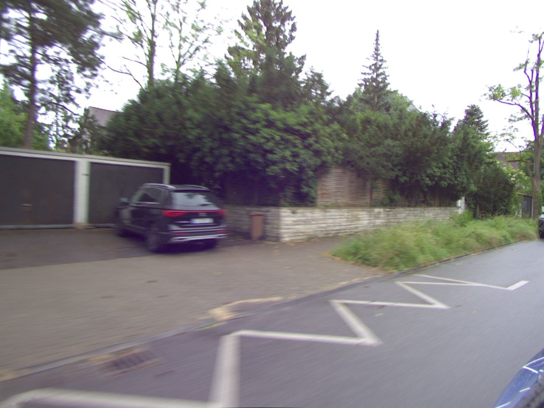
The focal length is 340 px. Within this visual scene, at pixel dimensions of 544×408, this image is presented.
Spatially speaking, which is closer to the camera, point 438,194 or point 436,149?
point 436,149

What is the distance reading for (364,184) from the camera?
14.7 m

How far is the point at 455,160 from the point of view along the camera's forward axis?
57.9 ft

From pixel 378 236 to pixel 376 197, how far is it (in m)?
7.06

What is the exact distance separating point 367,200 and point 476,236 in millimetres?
4397

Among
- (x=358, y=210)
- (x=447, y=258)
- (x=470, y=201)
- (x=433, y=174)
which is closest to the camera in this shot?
(x=447, y=258)

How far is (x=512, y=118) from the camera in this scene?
78.0 feet

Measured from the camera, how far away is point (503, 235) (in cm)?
1228

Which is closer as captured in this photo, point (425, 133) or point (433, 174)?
point (425, 133)

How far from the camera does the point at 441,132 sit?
14105mm

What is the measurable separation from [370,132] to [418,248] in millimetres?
9111

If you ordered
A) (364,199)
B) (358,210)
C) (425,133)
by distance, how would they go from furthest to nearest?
(425,133) → (364,199) → (358,210)

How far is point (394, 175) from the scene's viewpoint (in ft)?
52.1

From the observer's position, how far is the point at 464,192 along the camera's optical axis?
66.2 ft

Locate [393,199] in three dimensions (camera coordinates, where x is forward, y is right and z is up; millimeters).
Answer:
(16214, 6043, 228)

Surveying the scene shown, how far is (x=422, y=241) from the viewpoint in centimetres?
882

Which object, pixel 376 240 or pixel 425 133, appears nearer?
pixel 376 240

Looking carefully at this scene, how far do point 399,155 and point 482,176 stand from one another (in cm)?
1381

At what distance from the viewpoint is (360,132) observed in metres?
15.6

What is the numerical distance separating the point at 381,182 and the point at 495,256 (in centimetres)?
632

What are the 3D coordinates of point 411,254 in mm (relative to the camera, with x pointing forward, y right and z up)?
(8250, 3492, -1183)

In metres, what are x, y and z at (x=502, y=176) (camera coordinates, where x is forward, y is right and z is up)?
(24.79, 17.12, 1.94)

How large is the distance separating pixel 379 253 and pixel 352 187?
20.4ft
